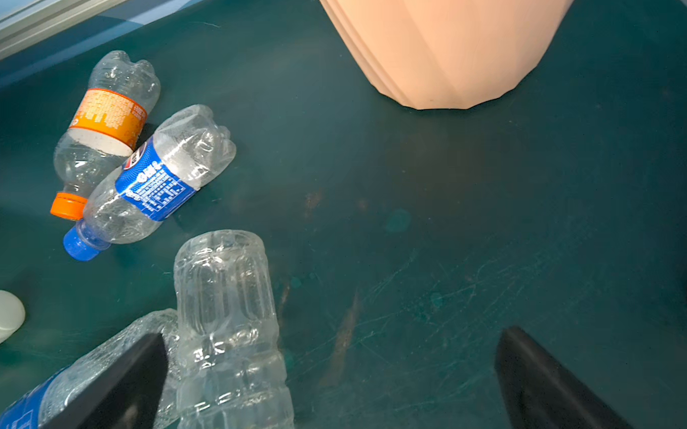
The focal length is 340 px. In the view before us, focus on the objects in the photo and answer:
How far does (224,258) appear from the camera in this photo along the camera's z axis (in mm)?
219

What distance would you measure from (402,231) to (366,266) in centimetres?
3.4

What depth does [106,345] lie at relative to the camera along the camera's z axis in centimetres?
22.4

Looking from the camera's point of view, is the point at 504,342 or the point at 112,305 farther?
the point at 112,305

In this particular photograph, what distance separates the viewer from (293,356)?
0.809 ft

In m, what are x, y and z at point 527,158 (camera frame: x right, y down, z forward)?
(0.126, -0.038, 0.241)

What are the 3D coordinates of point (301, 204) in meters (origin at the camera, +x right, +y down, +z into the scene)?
(-0.034, -0.010, 0.276)

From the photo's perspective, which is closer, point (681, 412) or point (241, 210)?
point (681, 412)

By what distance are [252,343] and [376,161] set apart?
14.7 cm

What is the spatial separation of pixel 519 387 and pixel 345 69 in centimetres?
26.8

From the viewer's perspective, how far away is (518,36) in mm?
182

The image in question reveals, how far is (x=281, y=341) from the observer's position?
0.823 ft

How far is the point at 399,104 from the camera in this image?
0.278 metres

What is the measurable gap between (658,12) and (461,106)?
0.155 meters

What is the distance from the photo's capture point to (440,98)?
241mm

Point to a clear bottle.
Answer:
(228, 338)

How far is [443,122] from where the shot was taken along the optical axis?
10.38 inches

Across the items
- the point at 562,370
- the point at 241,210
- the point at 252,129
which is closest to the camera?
the point at 562,370
